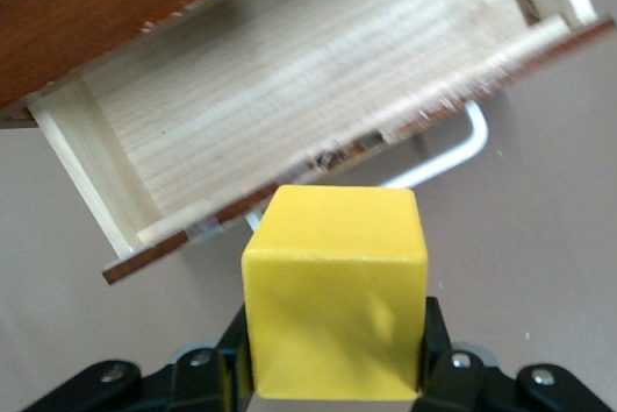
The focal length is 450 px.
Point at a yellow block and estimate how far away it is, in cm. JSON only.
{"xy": [334, 260], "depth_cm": 12.2}
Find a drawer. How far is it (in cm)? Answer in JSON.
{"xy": [321, 57], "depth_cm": 30.9}
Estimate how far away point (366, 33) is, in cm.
30.6
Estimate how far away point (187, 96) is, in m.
0.31
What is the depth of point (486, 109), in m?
0.43
